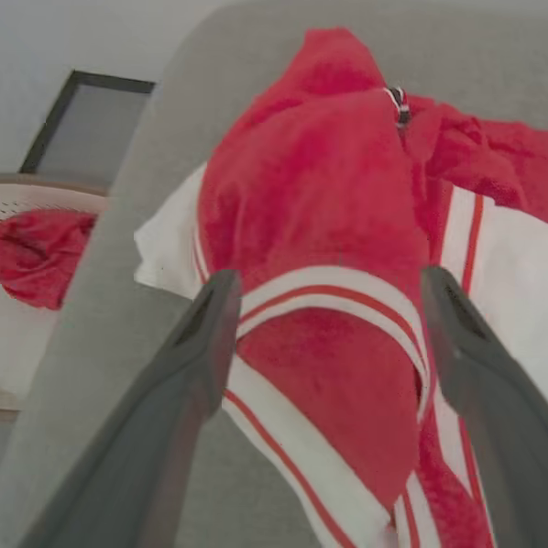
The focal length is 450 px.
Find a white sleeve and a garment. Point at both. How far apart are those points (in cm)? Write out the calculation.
White sleeve: pixel (166, 271), depth ≈ 25.2 cm
Garment: pixel (35, 242), depth ≈ 53.4 cm
Difference across the image ≈ 27.1 cm
Depth difference = 53.4 − 25.2 = 28.2 cm
Straight-line distance = √(difference across the image² + depth difference²) = √(27.1² + 28.2²) = 39.1 cm
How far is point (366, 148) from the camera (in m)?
0.198
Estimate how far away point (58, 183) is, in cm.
56.0
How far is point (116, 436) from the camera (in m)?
0.066
